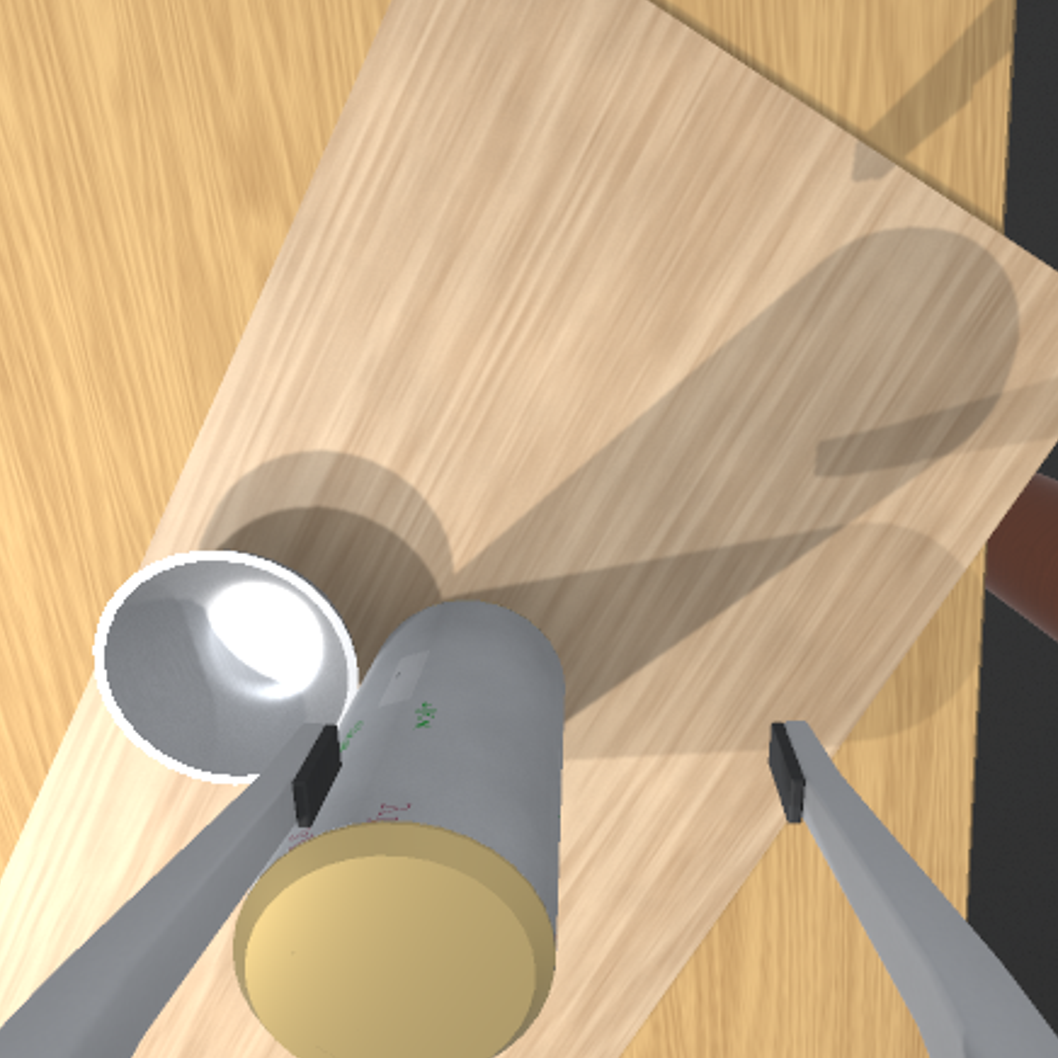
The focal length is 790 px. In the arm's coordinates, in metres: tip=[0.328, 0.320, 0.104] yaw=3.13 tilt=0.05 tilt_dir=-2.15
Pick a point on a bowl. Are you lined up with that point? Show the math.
Bowl: pixel (222, 661)
Going straight down, the gripper lands at: (565, 545)
Error right in the picture ≈ -0.116 m
Error up in the picture ≈ -0.038 m
Picture right, in the arm's axes = (cos(yaw), sin(yaw)) = (cos(3.13), sin(3.13)) = (-1.000, 0.012)
Picture up, in the arm's axes = (-sin(yaw), cos(yaw)) = (-0.012, -1.000)
Move = error right × picture right + error up × picture up = -0.116 × (-1.000, 0.012) + (-0.038) × (-0.012, -1.000) = (0.116, 0.037) m
New position = tip + move = (0.328, 0.320) + (0.116, 0.037) = (0.444, 0.357) m
Length of the move = √(0.116² + 0.037²) = 0.122 m
Lined up (within 0.02 m)? 0.122 ≥ 0.02, so no
